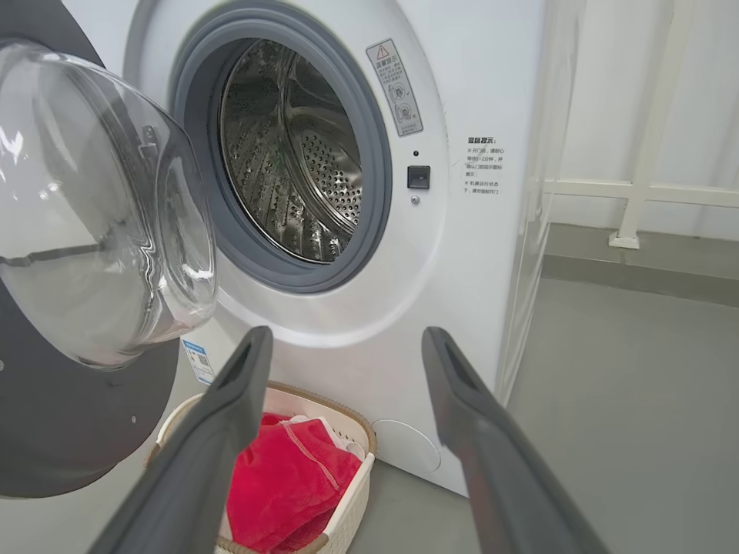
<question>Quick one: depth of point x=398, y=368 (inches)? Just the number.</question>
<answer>18.2</answer>
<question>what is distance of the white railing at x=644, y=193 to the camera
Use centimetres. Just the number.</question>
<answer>91.4</answer>
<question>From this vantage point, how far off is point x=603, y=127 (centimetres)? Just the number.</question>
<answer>94.1</answer>
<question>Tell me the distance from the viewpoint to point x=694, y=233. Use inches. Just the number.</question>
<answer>40.2</answer>
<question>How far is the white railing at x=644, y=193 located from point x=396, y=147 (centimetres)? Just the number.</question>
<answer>82.6</answer>
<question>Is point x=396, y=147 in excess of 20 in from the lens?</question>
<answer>No.</answer>
